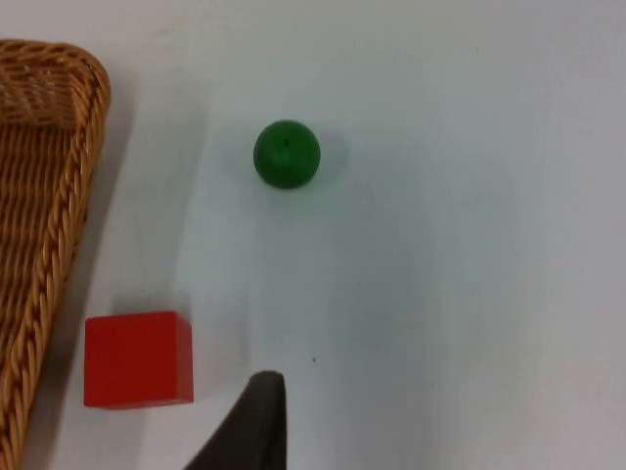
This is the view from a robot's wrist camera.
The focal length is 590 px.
Measured from the camera, the green ball is 15.0 inches away.
Measured point to point, the red cube located at (137,358) and the green ball located at (287,154) are 6.1 inches apart.
The breadth of the green ball is about 1.7 inches.
